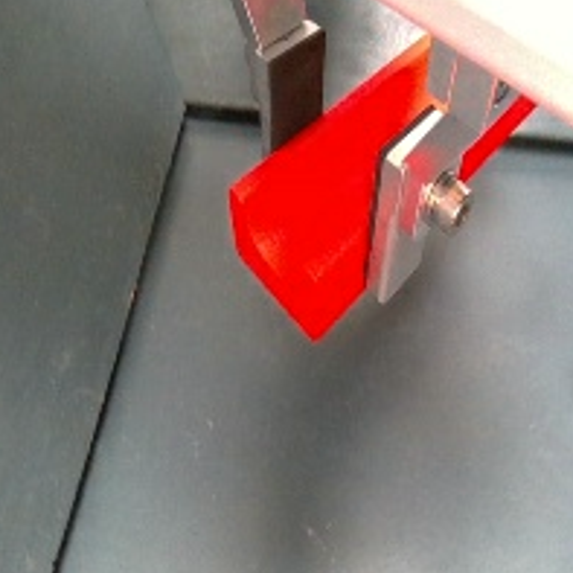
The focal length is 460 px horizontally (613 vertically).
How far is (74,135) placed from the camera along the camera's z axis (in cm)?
20.7

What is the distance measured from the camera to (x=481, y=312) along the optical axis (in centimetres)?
21.4

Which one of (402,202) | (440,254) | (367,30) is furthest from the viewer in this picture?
(367,30)

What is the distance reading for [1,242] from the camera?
17.2 centimetres

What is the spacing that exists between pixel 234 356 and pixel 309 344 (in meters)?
0.034

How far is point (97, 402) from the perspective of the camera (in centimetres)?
18.4

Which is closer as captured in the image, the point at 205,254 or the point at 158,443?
the point at 158,443

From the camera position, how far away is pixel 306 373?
7.88 inches

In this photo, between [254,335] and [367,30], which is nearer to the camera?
[254,335]

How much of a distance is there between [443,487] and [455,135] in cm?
11.0

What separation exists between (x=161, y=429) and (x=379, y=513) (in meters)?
0.092

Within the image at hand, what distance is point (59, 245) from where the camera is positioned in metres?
0.189

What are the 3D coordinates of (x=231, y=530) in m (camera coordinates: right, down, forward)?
(-0.021, 0.069, 0.170)

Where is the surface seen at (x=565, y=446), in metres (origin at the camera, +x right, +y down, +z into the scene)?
(0.118, 0.051, 0.183)

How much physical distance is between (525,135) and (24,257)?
0.257 metres

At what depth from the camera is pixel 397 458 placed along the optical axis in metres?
0.182

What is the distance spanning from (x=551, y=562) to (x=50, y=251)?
0.701 ft

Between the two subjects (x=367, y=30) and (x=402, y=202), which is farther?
(x=367, y=30)

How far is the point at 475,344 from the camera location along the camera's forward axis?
206 mm

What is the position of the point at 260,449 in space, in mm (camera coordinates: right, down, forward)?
(-11, 50, 185)

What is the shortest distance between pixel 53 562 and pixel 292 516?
87mm

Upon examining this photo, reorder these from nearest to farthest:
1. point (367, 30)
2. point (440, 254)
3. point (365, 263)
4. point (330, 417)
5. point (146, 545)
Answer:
point (365, 263) < point (146, 545) < point (330, 417) < point (440, 254) < point (367, 30)

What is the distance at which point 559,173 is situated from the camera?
259 millimetres
